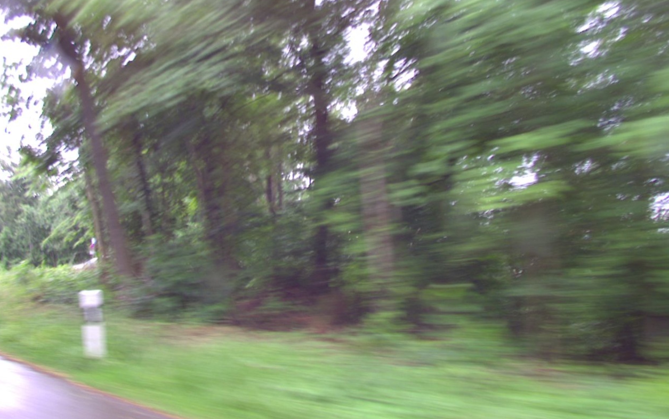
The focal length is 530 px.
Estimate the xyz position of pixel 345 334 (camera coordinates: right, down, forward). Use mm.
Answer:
(205, 2297, 10047)

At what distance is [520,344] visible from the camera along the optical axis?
1079 cm

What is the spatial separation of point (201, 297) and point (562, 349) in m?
6.93

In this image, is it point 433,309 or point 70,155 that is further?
point 70,155

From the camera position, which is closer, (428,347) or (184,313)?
(428,347)

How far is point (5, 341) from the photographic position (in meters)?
9.14

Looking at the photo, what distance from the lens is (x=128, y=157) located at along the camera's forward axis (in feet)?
54.0

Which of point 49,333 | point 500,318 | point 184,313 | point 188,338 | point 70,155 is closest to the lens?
point 49,333

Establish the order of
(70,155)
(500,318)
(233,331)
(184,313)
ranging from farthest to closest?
(70,155)
(233,331)
(184,313)
(500,318)

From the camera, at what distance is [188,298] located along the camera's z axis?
11.1 meters

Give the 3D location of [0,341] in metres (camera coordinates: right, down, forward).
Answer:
(-6.09, 2.31, 8.91)

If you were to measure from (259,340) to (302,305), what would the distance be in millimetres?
2812

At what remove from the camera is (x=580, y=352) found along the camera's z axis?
8473mm

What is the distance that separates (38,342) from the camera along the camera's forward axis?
925cm

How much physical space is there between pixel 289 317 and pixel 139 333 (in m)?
3.41

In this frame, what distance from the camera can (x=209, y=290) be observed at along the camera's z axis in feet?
38.3

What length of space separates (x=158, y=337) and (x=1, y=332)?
3.61 m

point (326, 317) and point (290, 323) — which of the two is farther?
point (326, 317)

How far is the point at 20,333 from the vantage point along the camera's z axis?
10.0m

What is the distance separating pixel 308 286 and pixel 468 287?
4.51 meters

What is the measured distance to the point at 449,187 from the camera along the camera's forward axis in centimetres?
2043

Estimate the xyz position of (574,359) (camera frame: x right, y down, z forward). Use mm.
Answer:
(3608, 2224, 8441)

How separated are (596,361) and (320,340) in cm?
480
